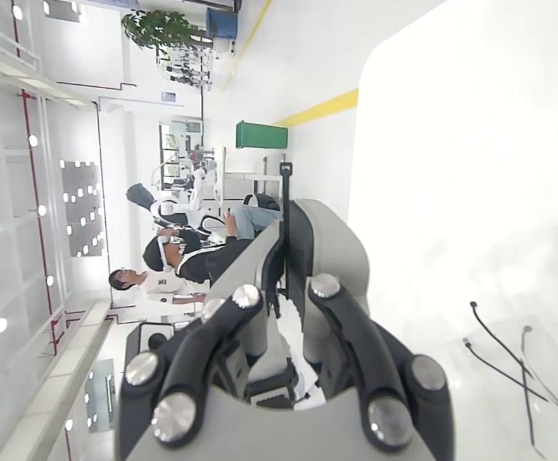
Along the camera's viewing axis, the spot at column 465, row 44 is 11.2 inches out.
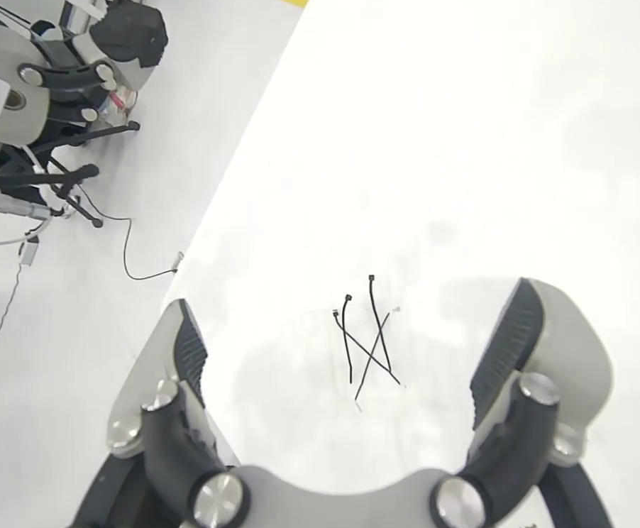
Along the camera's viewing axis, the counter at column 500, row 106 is 10.0 inches out.
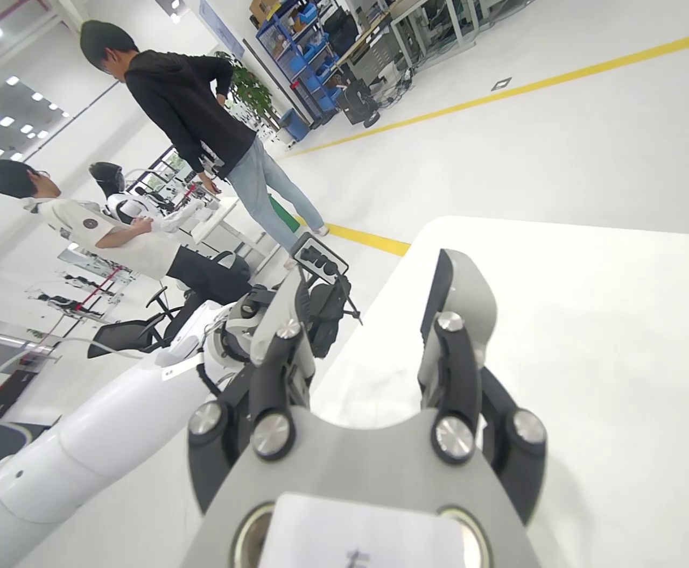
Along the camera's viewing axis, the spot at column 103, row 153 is 186.0 inches out.
